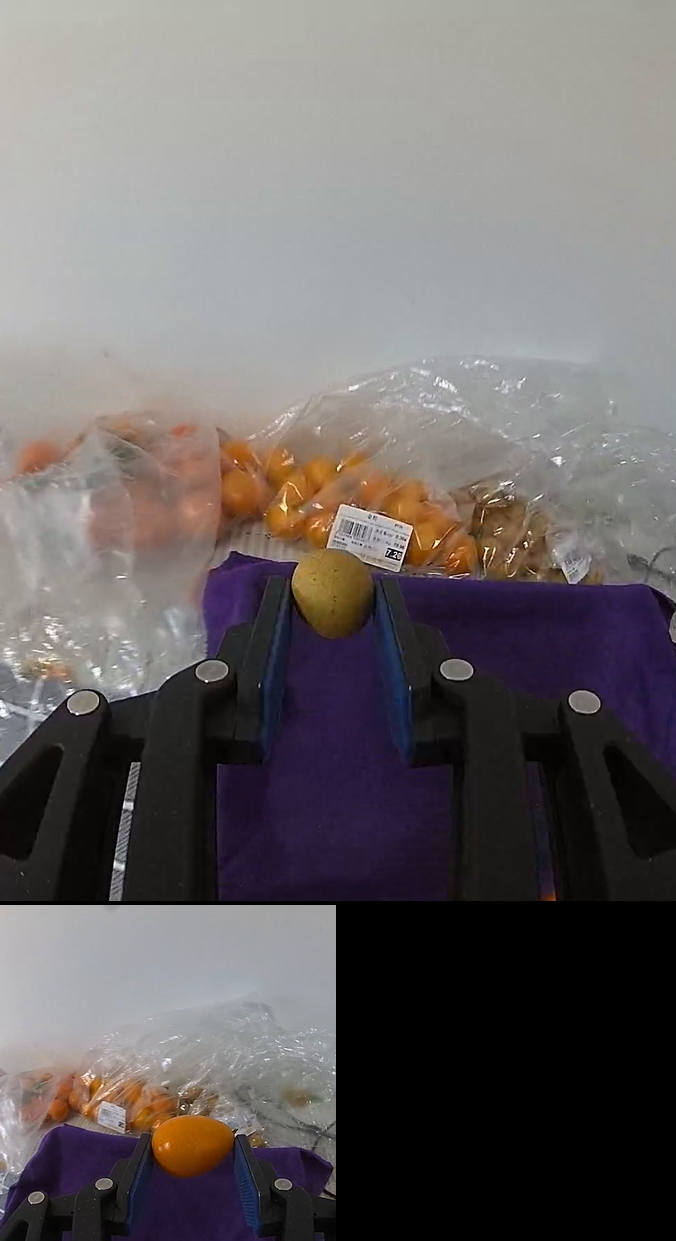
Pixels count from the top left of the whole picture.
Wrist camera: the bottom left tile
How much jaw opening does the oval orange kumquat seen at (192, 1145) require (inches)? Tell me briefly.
For the oval orange kumquat seen at (192, 1145), the width is 1.6 in.
